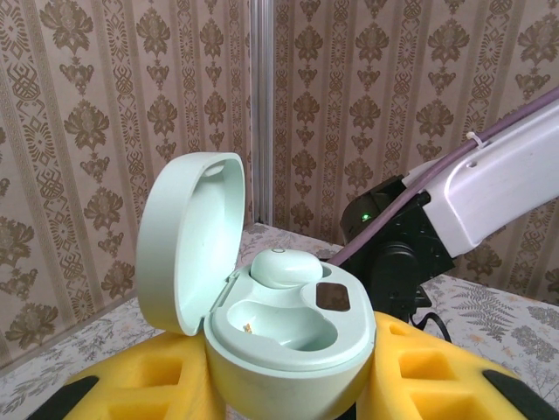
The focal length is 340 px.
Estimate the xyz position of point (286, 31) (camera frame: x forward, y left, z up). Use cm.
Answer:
(75.9, -1.0, 40.0)

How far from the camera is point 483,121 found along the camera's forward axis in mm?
617

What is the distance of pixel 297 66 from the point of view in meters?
0.773

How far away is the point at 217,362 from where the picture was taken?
73mm

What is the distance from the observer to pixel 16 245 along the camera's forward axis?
0.459m

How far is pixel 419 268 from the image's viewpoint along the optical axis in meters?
0.238

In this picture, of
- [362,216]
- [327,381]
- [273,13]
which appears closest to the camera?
[327,381]

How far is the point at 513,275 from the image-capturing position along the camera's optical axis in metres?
0.670

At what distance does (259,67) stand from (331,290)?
0.792 meters

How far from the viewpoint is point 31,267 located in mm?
482

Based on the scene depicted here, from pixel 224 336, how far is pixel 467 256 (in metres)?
0.751

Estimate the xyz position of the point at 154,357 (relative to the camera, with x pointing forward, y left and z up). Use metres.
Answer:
(0.073, 0.028, -0.032)

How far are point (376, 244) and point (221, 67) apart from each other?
614mm

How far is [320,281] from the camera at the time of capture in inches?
3.81

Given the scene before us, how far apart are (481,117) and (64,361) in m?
0.780

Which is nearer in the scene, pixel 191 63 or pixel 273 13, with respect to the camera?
pixel 191 63

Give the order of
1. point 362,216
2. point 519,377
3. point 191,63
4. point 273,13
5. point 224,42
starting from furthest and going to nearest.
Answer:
point 273,13
point 224,42
point 191,63
point 519,377
point 362,216

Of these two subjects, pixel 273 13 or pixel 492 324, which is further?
pixel 273 13

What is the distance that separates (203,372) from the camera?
70 mm

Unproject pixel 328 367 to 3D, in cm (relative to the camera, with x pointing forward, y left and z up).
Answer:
(6.7, -0.9, -3.1)

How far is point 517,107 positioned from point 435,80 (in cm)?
14.7

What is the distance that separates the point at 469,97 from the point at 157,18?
567 mm

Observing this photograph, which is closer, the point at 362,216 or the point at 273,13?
the point at 362,216
